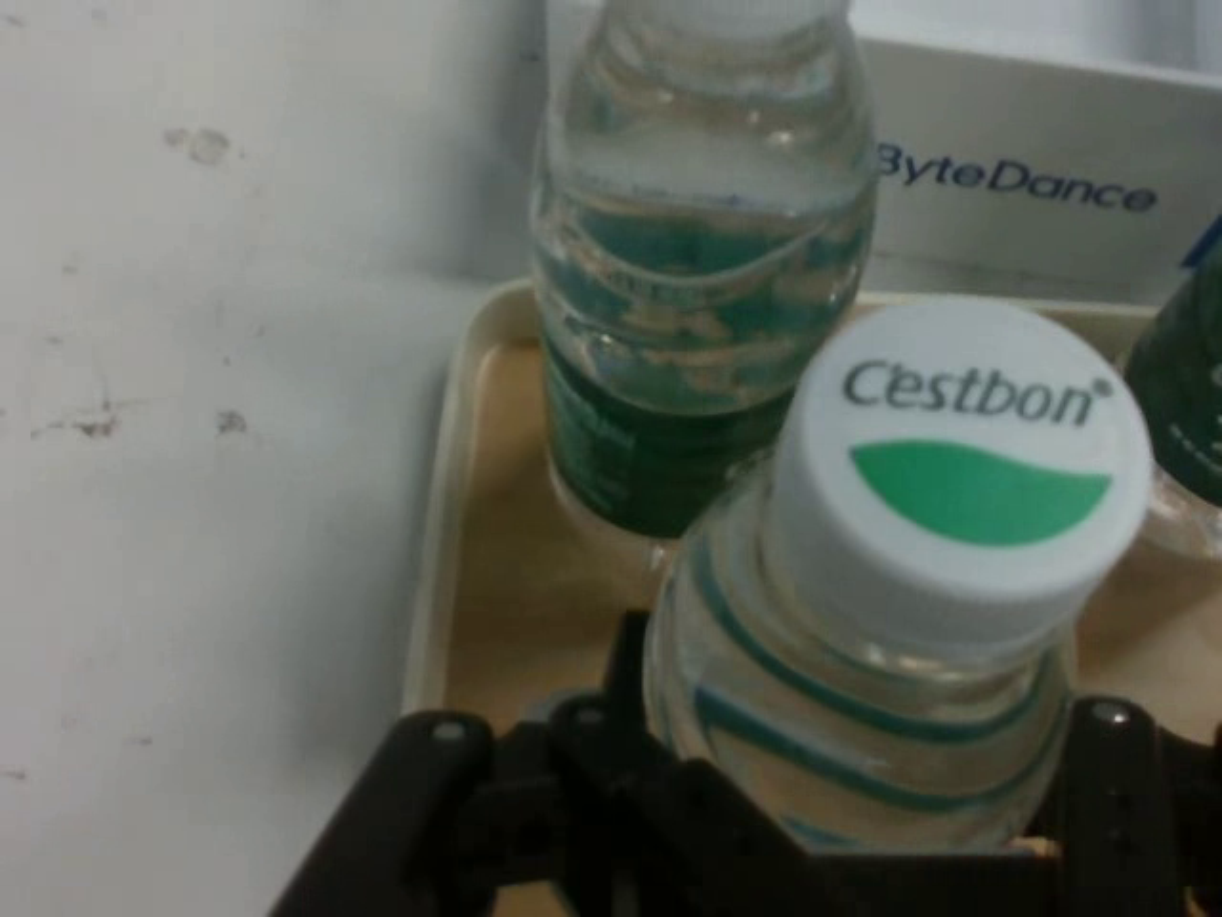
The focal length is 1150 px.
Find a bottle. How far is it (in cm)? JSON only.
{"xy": [701, 205], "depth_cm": 16.2}
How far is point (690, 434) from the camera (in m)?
0.204
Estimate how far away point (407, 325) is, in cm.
32.3
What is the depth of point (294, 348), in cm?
32.0
